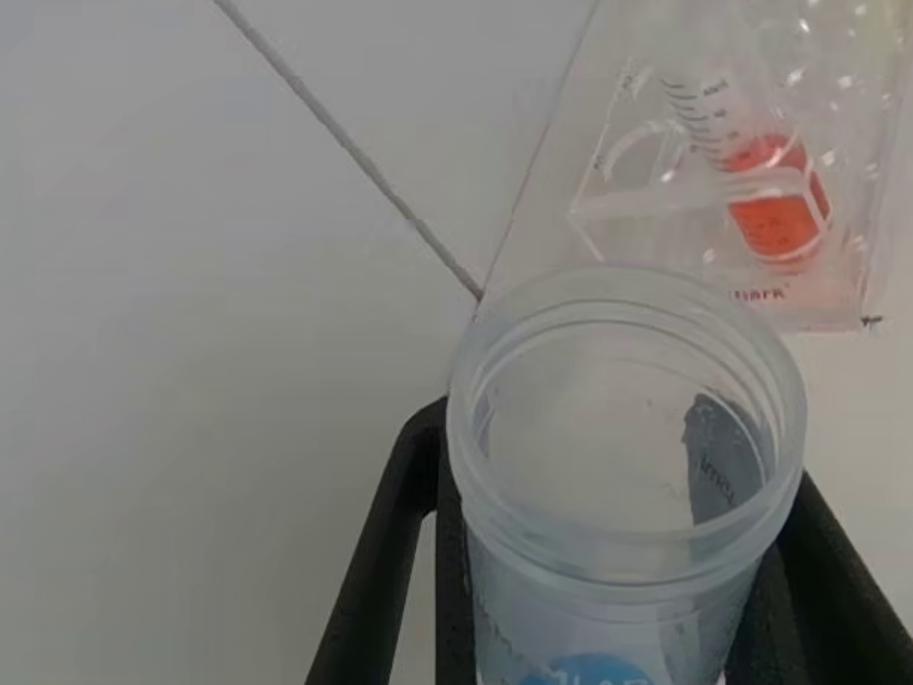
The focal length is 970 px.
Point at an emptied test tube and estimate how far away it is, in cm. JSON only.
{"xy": [700, 42], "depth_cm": 27.4}
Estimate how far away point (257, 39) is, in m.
0.354
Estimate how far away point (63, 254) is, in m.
0.293
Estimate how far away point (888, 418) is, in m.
0.328
